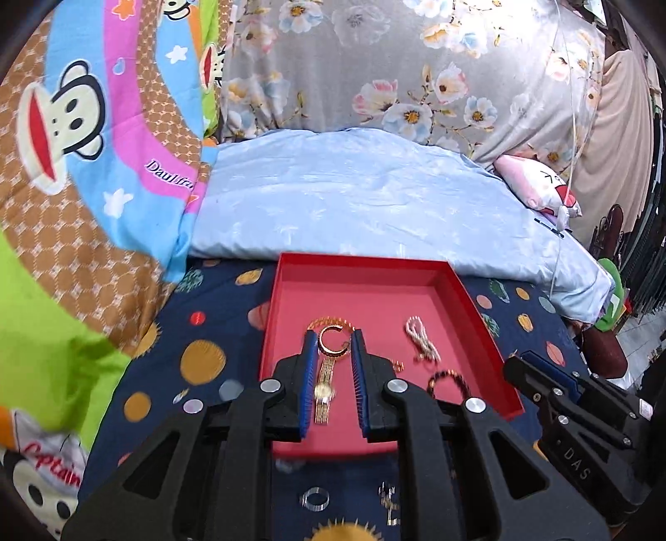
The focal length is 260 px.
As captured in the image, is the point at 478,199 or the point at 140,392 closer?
the point at 140,392

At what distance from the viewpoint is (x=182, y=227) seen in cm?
34.4

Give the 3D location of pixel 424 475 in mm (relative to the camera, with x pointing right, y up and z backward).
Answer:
(21, -46, -41)

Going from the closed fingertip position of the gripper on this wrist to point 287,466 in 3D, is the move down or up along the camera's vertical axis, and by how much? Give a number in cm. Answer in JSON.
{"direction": "down", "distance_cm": 13.0}

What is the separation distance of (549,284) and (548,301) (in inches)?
2.08

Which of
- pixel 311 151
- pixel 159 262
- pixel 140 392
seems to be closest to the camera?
pixel 140 392

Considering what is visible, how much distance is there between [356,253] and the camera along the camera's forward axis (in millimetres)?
365

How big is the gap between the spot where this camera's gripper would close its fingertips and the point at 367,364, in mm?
42

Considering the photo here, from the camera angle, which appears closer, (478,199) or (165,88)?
(165,88)

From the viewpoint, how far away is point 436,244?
0.411m

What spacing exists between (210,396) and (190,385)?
0.088 ft

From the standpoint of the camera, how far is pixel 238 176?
551mm

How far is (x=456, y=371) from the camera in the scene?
0.847ft

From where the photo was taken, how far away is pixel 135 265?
10.52 inches

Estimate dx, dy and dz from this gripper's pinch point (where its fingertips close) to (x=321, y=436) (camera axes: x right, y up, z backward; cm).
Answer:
(-1.0, -11.4, -6.4)

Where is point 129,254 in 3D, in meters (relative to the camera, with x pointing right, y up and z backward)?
(-0.285, 0.023, -0.274)

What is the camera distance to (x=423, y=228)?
17.86 inches

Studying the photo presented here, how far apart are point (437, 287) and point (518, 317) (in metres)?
0.162

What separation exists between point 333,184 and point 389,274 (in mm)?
297

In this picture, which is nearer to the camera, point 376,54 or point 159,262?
point 159,262

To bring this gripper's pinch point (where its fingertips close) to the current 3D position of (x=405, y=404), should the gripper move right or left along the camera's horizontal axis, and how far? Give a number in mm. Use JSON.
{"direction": "right", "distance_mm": 22}

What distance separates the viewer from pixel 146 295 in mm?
263

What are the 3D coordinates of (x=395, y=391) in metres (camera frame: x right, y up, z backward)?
(0.020, -0.039, -0.074)

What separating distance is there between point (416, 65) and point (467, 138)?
0.405m

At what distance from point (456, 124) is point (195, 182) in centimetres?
104.3

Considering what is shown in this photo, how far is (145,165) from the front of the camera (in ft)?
1.169

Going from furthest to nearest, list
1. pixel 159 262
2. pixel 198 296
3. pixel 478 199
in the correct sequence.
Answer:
pixel 478 199
pixel 198 296
pixel 159 262
